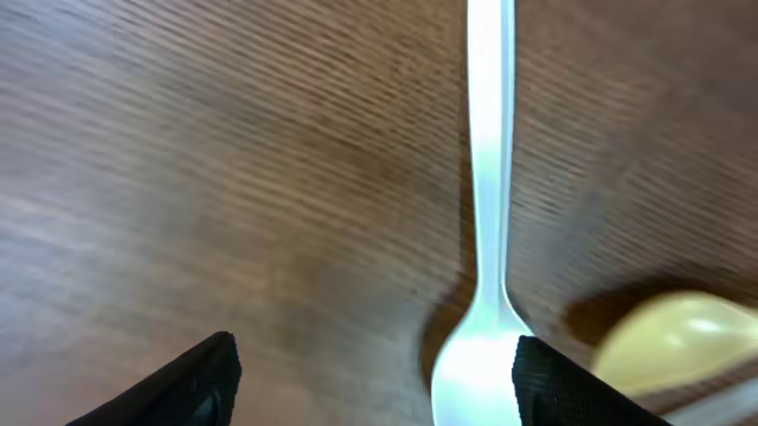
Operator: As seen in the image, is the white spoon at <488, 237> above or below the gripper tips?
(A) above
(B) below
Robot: (A)
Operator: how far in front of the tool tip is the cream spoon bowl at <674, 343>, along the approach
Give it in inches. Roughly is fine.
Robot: 1 inch
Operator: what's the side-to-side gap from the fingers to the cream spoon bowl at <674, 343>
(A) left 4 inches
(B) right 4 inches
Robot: (B)
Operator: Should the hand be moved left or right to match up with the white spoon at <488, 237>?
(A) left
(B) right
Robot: (B)
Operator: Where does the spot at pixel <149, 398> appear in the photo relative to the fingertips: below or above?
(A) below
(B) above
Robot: (A)
